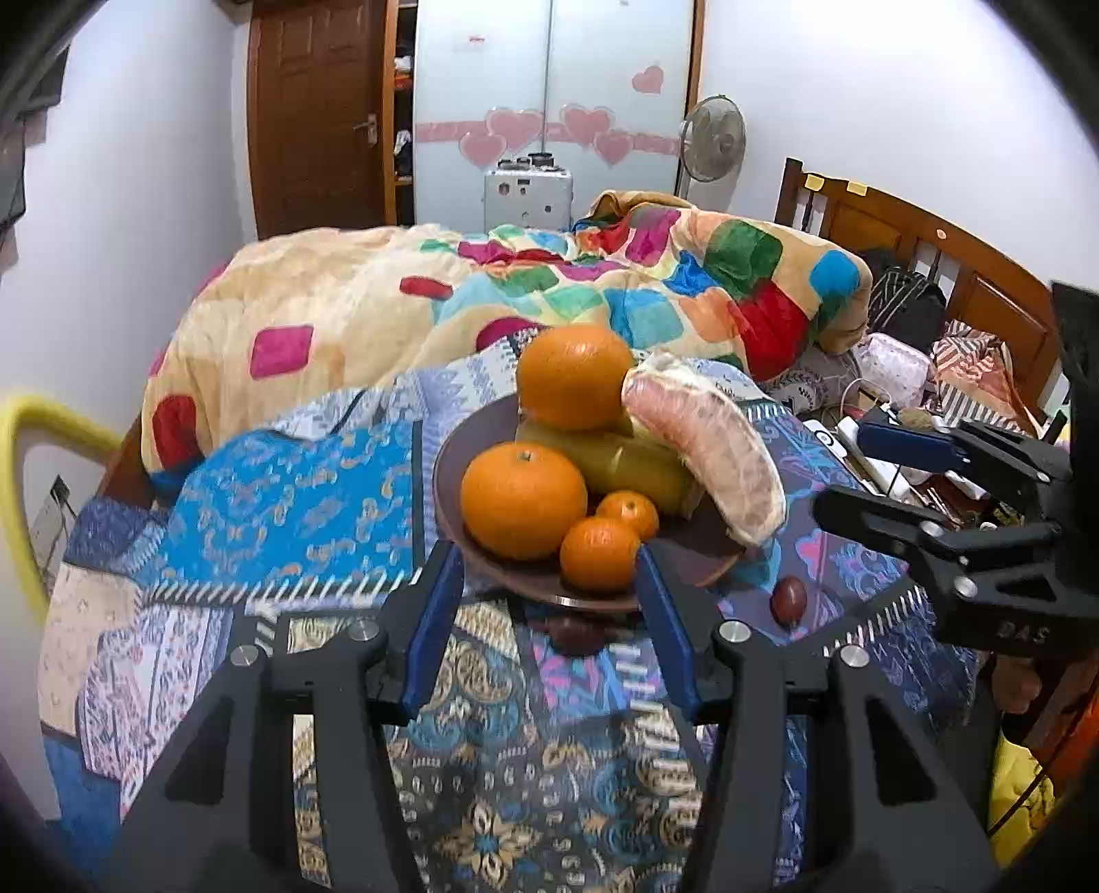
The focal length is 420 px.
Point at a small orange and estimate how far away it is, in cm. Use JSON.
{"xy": [601, 547], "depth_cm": 17.5}
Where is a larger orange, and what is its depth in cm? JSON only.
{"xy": [570, 373], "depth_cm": 20.9}
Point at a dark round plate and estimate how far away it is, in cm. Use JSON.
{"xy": [704, 553], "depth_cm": 20.8}
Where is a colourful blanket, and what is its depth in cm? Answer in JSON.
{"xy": [310, 314], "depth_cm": 49.7}
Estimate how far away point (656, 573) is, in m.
0.10
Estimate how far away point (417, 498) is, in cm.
24.9
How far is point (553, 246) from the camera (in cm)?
97.4
